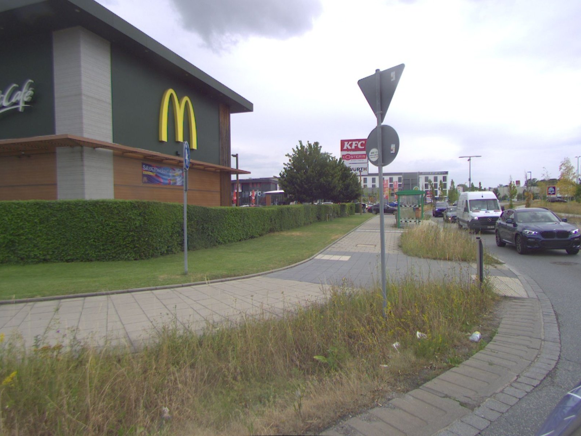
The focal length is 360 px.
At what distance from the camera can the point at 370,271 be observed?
360 inches

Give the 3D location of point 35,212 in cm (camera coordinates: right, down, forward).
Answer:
(-667, -15, 941)

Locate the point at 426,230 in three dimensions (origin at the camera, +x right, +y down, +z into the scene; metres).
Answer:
(5.57, 0.51, 14.78)

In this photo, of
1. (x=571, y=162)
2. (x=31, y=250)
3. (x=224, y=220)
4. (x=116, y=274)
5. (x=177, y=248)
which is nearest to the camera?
(x=116, y=274)

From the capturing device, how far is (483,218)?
2196 centimetres

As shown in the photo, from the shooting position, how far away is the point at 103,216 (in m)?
10.1

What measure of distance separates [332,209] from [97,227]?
2636 cm

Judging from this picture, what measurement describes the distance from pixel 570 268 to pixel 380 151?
8.14m

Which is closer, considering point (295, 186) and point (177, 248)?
point (177, 248)

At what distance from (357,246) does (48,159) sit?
13612mm

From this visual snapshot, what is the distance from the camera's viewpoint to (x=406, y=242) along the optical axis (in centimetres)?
1402

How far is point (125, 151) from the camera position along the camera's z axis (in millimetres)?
17005

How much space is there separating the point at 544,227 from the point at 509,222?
7.71ft

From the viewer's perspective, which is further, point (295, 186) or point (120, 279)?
point (295, 186)

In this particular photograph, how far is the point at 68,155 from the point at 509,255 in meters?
17.7

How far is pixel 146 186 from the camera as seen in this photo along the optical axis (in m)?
18.6

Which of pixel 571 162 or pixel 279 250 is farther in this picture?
pixel 571 162

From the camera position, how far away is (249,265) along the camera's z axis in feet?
30.7

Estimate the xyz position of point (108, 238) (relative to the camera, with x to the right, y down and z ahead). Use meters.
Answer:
(-5.14, 0.55, 10.19)

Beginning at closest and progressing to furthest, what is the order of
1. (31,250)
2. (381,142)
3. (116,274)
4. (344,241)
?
1. (381,142)
2. (116,274)
3. (31,250)
4. (344,241)

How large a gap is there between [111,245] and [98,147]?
24.2ft

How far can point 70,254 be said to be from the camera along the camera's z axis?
983cm

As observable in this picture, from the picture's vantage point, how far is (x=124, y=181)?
56.3 ft
